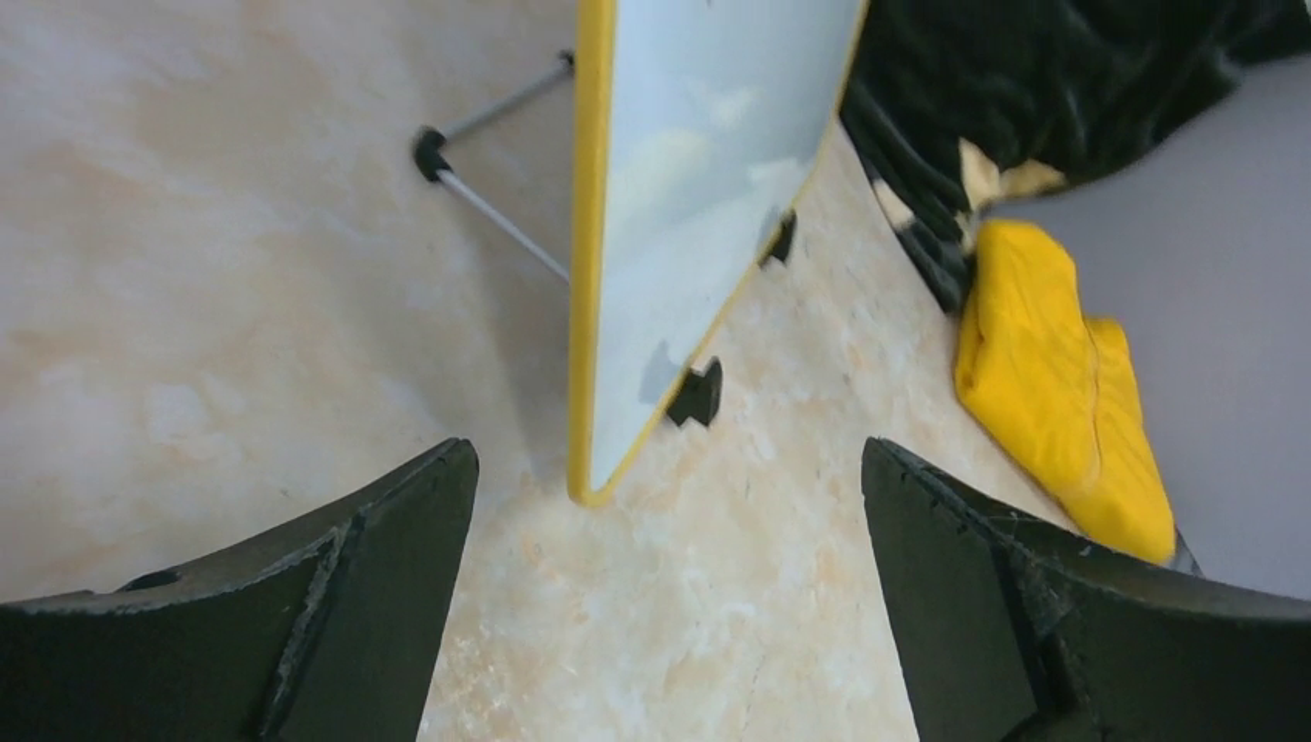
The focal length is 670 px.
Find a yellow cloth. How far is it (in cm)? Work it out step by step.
Position in the image: (1044, 370)
Endpoints: (977, 277), (1174, 546)
Size in pixels = sqrt((1174 - 977)^2 + (546 - 277)^2) = 333 px
True size: about 27.8 cm
Depth = focal length * true size / size in pixels = 670 * 27.8 / 333 = 55.9 cm
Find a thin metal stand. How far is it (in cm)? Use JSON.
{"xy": [430, 161], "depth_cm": 27.2}
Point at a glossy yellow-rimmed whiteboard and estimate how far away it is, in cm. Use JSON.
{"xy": [711, 76], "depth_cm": 19.1}
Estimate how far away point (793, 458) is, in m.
0.357
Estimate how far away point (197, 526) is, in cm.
17.7
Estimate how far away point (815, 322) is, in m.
0.432
